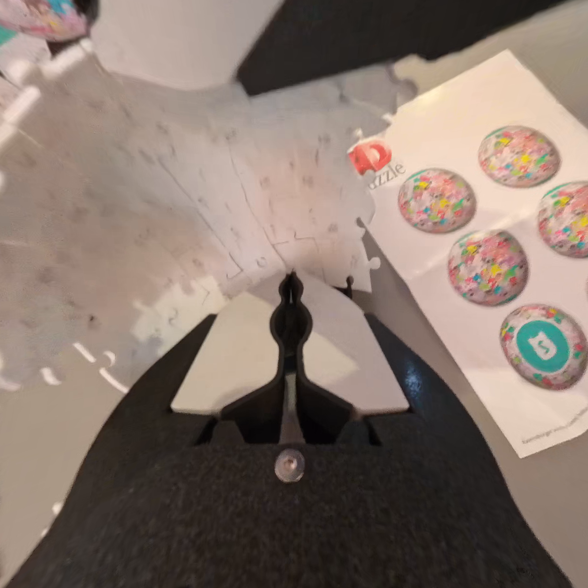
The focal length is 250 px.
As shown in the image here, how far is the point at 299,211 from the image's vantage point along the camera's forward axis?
11.7 centimetres

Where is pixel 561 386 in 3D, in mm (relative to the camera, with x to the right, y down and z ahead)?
(142, 49, 131)

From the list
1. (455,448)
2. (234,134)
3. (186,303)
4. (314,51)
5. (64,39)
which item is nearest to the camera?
(314,51)

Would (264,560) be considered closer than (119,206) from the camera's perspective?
Yes

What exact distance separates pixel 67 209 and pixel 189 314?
0.216 feet

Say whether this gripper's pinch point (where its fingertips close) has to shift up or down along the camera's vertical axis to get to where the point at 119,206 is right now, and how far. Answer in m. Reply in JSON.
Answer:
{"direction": "up", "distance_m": 0.023}

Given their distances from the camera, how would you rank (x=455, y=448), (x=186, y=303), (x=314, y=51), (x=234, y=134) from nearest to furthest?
(x=314, y=51) → (x=455, y=448) → (x=234, y=134) → (x=186, y=303)

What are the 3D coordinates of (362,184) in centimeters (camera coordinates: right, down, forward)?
(2.9, -4.6, 10.3)

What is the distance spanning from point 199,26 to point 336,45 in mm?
20

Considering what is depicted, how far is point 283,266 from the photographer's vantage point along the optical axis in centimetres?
14.0

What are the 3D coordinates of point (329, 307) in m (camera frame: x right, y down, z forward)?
(0.015, 0.005, 0.100)

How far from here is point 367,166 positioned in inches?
6.37

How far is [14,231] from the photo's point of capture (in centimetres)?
6.2

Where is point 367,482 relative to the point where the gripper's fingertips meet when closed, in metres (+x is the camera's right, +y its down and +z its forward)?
(0.015, 0.045, -0.096)

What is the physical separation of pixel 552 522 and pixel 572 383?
0.07 m

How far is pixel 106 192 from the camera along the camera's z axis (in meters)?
0.09

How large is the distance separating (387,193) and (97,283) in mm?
160

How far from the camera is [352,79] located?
0.07 m

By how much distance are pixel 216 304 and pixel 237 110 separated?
9.1 cm

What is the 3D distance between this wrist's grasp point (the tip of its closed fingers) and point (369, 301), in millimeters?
49

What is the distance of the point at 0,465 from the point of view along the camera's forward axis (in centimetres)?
14.4

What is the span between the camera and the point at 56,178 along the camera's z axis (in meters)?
0.07

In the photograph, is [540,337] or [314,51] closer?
[314,51]

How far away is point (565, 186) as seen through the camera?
5.80 inches

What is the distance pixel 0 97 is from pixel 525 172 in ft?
1.15

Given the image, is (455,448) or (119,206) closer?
(455,448)

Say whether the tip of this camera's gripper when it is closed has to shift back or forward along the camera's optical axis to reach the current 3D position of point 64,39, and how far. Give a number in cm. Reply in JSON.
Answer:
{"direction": "forward", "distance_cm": 1.9}
